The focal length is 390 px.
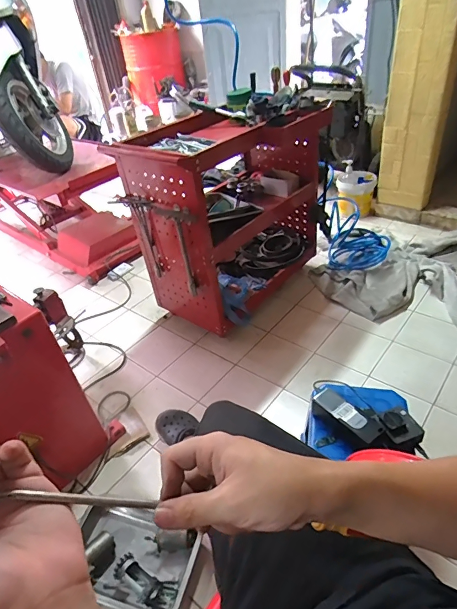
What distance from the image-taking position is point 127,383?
1433mm

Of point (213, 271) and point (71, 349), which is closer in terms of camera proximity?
point (213, 271)

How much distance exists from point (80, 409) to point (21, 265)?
1.66m

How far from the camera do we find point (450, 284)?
5.422 ft

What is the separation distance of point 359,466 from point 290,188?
1553 mm

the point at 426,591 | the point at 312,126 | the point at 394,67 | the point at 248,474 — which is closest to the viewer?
the point at 248,474

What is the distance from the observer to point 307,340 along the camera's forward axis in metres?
1.52

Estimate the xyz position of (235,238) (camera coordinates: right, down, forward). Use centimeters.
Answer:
(3.9, -34.6, 205.1)

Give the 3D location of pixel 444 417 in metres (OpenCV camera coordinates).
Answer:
(0.656, 0.345, 1.200)

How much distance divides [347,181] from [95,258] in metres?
1.51

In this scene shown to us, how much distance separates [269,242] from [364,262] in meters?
0.46

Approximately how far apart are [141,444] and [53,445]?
26.4 centimetres

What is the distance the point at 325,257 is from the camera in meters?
2.02

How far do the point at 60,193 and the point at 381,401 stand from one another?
1556 millimetres

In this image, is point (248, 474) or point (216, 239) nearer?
point (248, 474)

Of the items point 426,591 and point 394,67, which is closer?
point 426,591

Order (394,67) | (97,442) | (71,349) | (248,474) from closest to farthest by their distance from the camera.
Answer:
(248,474), (97,442), (71,349), (394,67)

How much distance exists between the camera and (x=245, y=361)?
1.45 meters

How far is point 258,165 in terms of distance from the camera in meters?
1.79

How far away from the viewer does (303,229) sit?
186.9cm

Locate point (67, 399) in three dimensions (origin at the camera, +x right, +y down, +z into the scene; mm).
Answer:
(-430, 253, 1049)

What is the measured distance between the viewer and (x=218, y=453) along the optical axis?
0.935ft

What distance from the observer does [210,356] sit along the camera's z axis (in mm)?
1503
